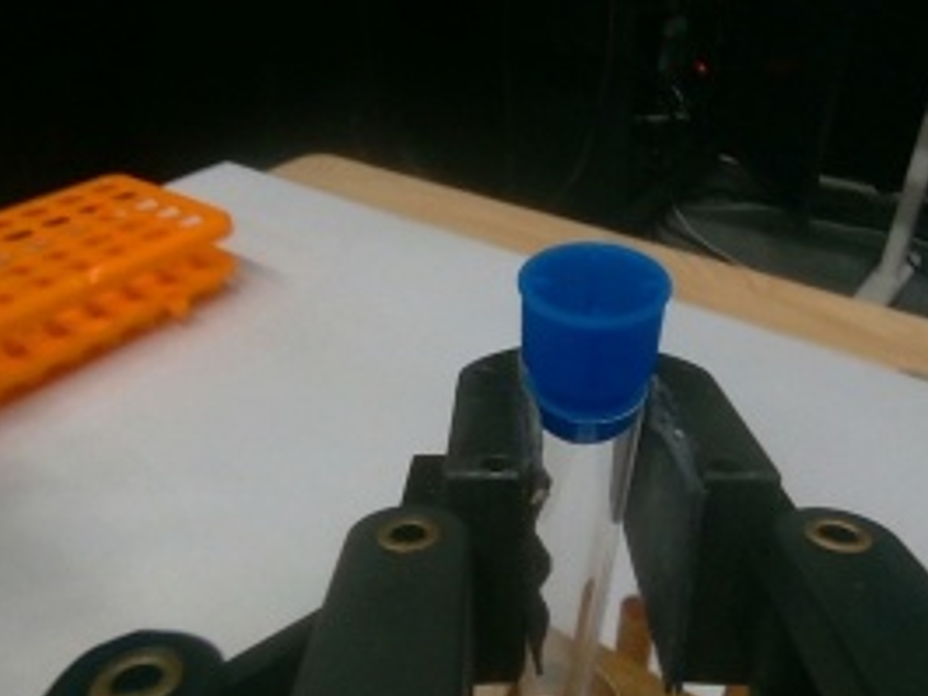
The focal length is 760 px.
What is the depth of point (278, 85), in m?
1.482
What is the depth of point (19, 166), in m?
1.074
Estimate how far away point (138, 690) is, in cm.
5.2
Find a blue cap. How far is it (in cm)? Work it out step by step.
Location: (593, 285)
Endpoints: (595, 243), (595, 438)
Span in pixels = 438 - 243 = 195 px
Physical span: about 1.9 cm
Distance = focal length * physical span / span in pixels = 760 * 1.9 / 195 = 7.4 cm
